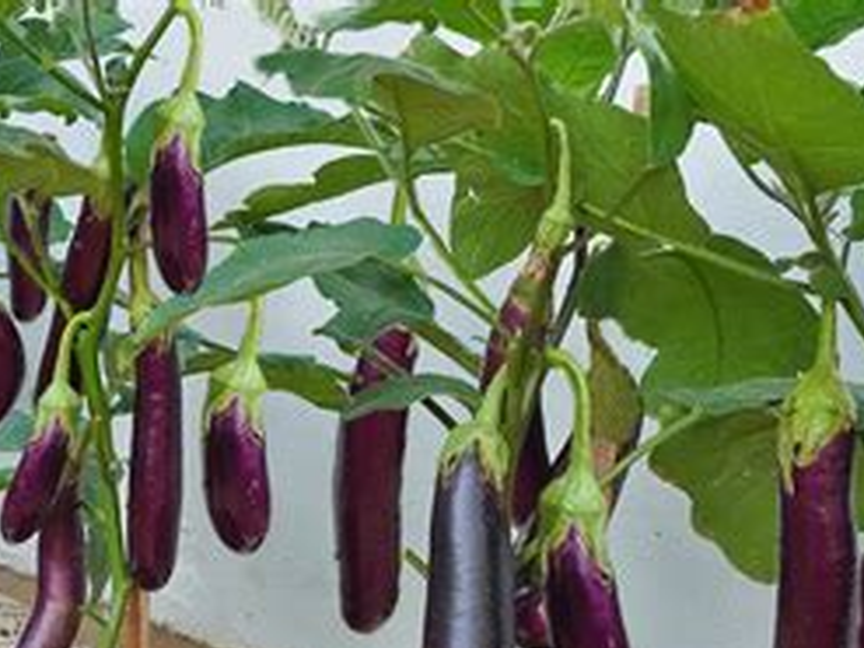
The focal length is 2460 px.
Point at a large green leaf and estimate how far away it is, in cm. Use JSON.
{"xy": [701, 313], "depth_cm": 130.5}
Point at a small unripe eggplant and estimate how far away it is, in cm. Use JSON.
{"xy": [809, 593], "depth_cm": 107.4}
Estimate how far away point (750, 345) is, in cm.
131.2
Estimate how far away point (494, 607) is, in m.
1.156
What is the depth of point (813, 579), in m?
1.073
